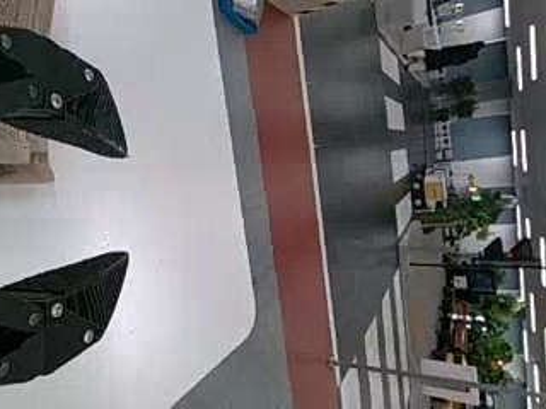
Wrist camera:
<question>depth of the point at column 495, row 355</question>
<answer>9.431 m.</answer>
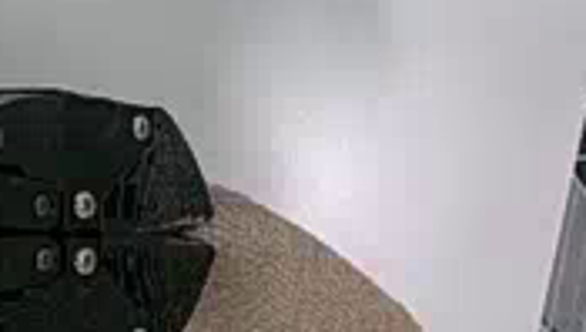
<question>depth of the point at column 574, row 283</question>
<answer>2.104 m.</answer>
